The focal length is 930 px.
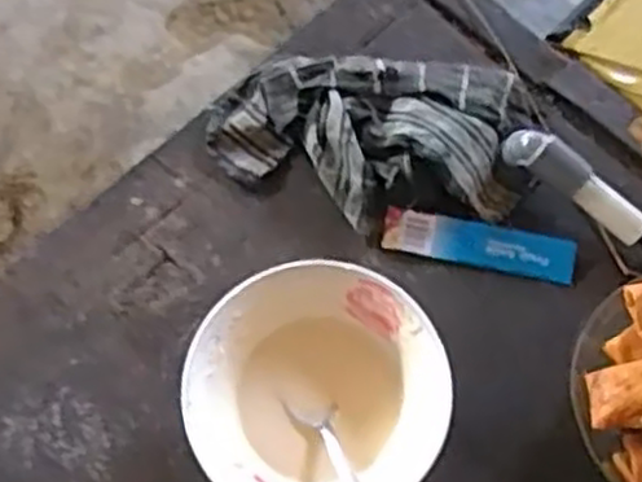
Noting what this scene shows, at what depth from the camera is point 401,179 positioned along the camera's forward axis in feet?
2.09

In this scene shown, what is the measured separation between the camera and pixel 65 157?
158.5 cm

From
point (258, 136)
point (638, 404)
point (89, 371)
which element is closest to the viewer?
point (638, 404)

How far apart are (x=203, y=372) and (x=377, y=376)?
10.8cm

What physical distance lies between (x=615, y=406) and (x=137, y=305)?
319 mm

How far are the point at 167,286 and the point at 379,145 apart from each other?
176mm

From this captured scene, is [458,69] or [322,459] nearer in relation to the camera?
[322,459]

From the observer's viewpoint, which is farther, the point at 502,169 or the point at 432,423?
the point at 502,169

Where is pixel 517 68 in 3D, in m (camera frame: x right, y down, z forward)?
(0.151, -0.132, 0.712)

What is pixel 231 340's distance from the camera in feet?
1.90

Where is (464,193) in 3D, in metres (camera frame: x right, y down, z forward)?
(0.100, -0.032, 0.643)

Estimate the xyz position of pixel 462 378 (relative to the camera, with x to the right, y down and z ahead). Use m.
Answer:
(0.096, 0.094, 0.621)

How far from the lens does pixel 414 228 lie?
0.64m

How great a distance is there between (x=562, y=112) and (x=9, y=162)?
1.12 metres

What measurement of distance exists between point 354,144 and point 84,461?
0.28m

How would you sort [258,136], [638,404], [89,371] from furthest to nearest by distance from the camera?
[258,136] → [89,371] → [638,404]

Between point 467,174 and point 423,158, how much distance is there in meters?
0.04

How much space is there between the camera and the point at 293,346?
590 millimetres

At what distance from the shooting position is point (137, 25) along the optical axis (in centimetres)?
170.0

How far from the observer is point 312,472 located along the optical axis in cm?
57.1

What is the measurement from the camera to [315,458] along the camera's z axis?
57.6 centimetres

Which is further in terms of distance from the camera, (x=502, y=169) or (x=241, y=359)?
(x=502, y=169)

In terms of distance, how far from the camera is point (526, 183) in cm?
66.9
